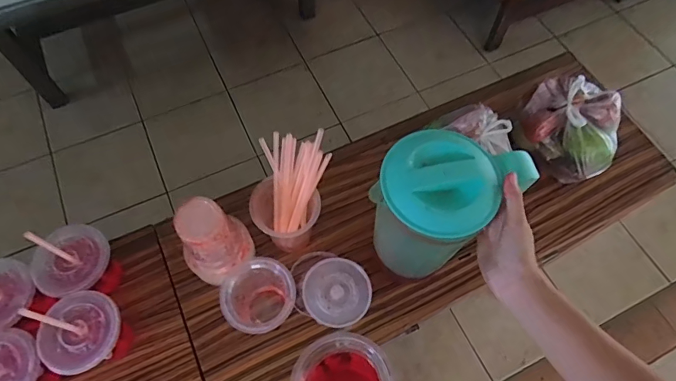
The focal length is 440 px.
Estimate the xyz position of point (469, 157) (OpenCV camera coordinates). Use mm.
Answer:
(133, -33, 443)

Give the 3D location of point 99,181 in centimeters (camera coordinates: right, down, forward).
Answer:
(-78.3, -3.0, 144.4)

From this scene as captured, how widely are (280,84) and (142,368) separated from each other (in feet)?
3.885

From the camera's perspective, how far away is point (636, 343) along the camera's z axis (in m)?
1.406

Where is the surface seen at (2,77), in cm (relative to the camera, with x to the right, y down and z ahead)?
(-117.9, -39.5, 154.7)

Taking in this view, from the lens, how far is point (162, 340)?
0.609 meters

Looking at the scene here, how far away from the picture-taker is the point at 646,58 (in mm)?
1662

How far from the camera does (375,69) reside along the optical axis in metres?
1.627

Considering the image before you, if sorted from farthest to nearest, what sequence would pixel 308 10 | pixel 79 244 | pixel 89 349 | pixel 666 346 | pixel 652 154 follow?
pixel 308 10
pixel 666 346
pixel 652 154
pixel 79 244
pixel 89 349

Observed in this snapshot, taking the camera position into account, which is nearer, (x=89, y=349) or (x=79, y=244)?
(x=89, y=349)

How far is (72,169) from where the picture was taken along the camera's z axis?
146.7 centimetres

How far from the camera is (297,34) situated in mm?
1675

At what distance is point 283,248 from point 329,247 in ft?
0.229

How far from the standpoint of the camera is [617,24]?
5.549 feet

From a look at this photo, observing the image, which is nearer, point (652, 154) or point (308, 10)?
point (652, 154)

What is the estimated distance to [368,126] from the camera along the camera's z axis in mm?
1500

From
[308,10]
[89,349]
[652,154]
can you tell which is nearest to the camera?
[89,349]

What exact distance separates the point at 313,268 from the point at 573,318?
335 millimetres

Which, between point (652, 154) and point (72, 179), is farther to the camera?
point (72, 179)

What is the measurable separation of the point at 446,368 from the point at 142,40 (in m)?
1.554

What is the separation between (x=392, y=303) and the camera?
0.629 meters

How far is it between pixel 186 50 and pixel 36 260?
4.218ft

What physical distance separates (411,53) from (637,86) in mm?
772
